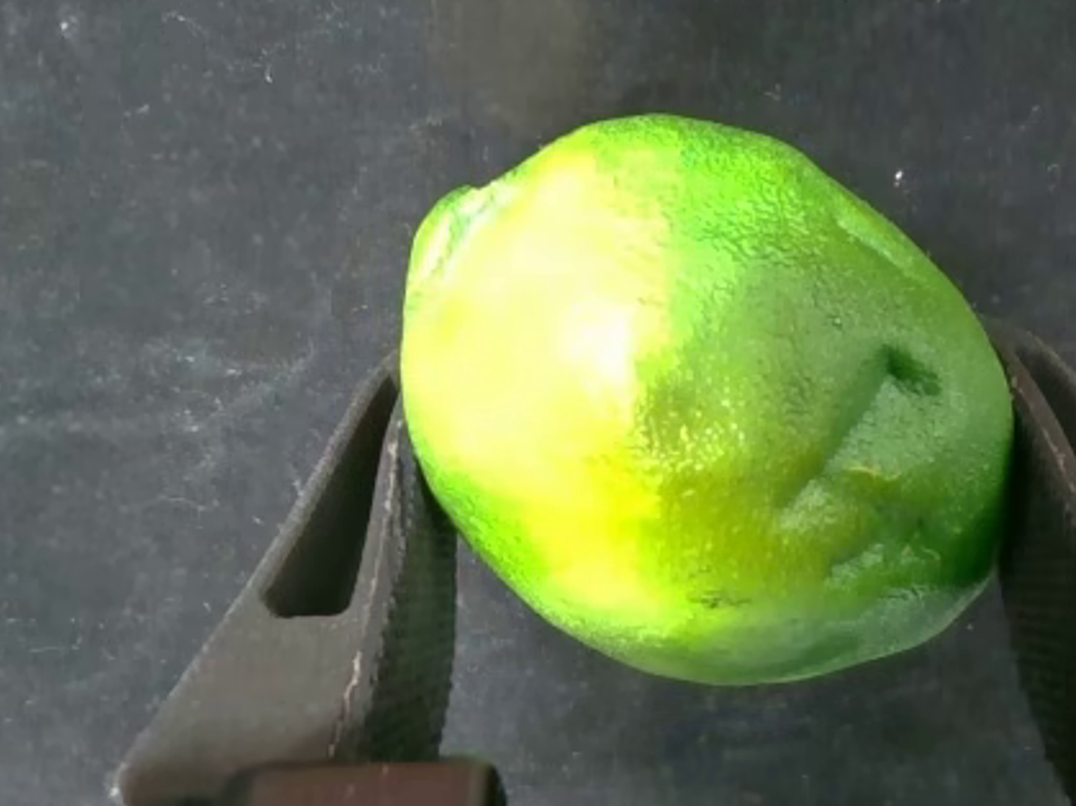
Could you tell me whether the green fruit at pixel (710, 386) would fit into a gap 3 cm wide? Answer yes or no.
No
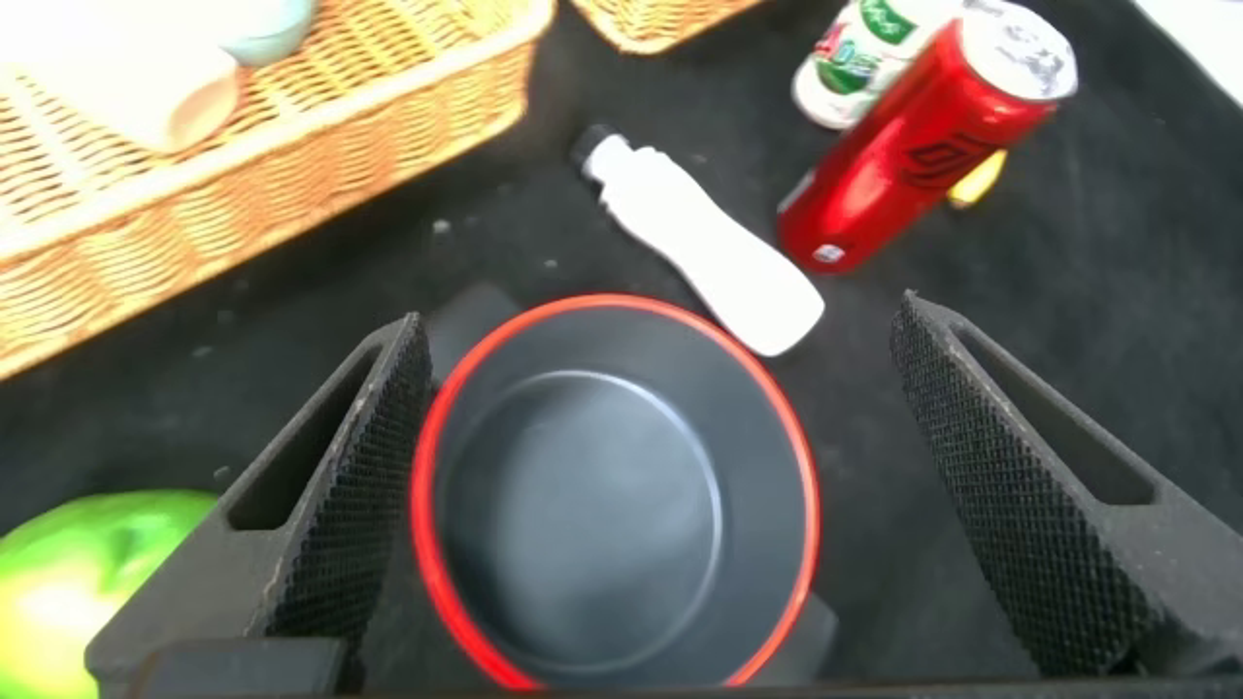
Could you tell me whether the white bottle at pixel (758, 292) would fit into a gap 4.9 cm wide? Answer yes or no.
Yes
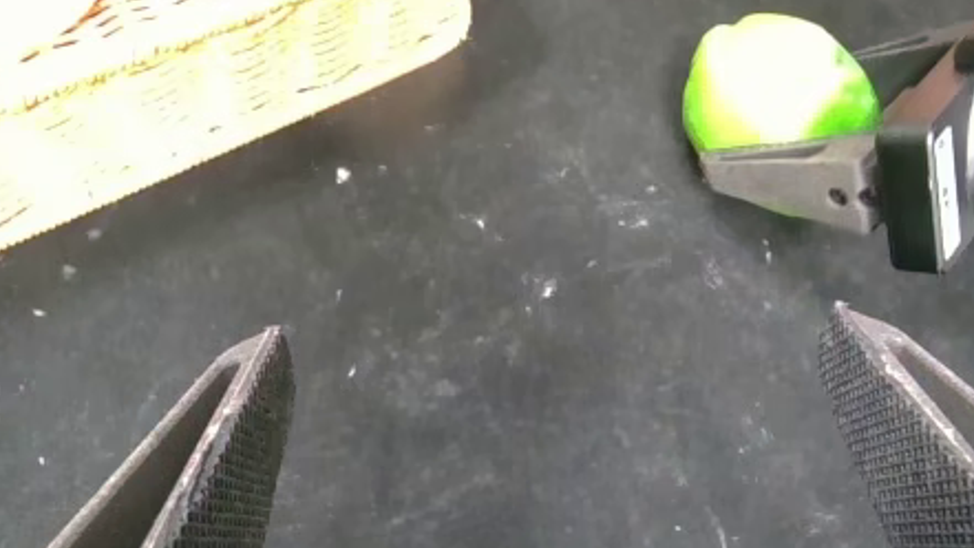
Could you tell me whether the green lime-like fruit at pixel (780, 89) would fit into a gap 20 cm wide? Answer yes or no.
Yes
